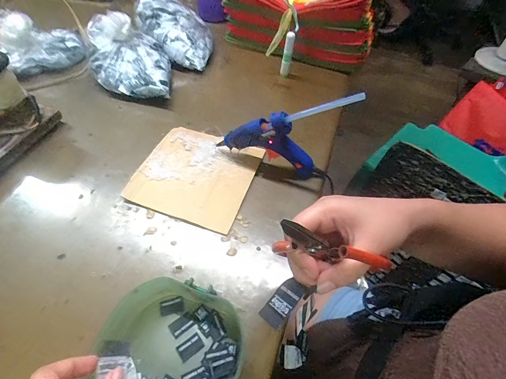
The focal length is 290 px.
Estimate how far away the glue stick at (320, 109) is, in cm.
33.8
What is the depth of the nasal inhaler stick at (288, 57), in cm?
55.5
